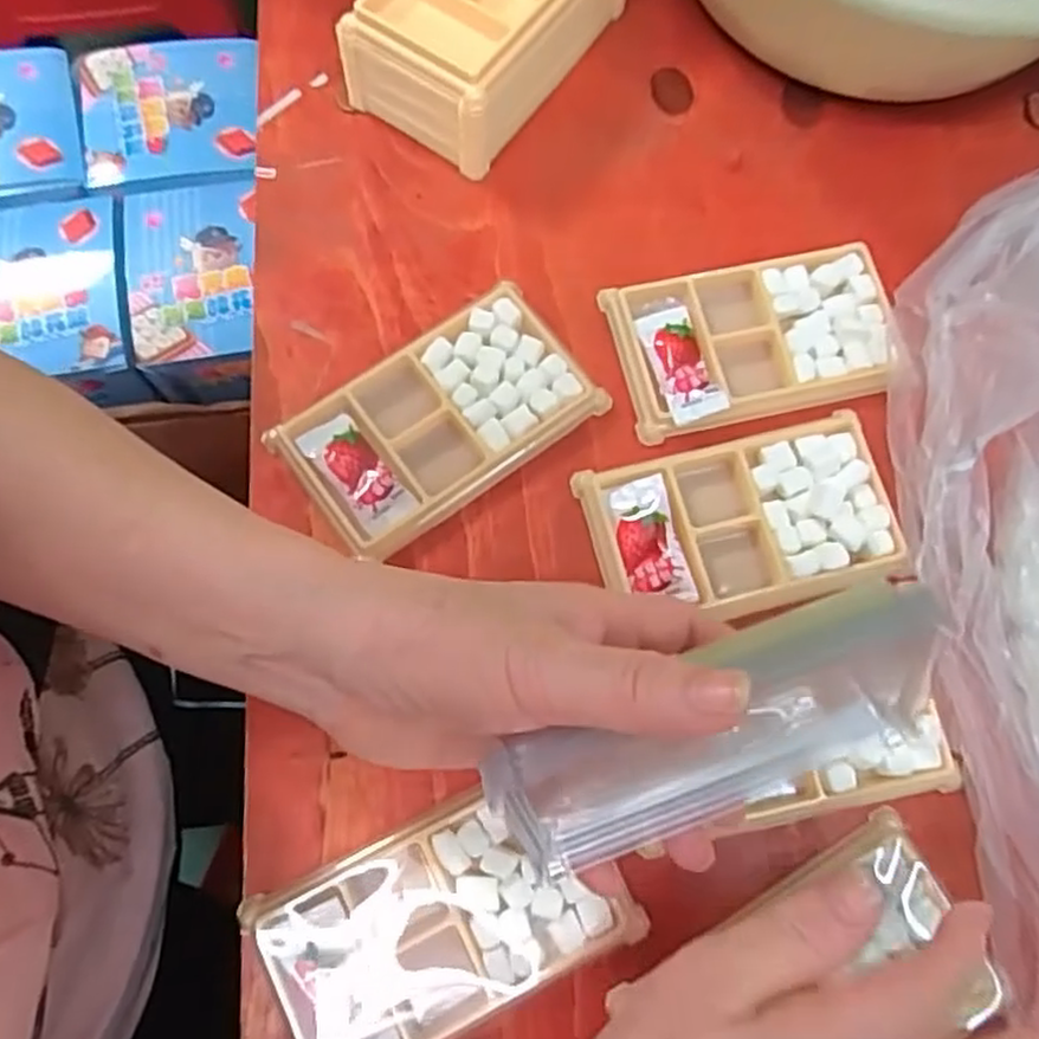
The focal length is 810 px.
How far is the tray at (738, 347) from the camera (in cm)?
38.0
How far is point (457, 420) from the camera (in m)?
0.360
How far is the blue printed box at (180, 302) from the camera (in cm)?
70.8
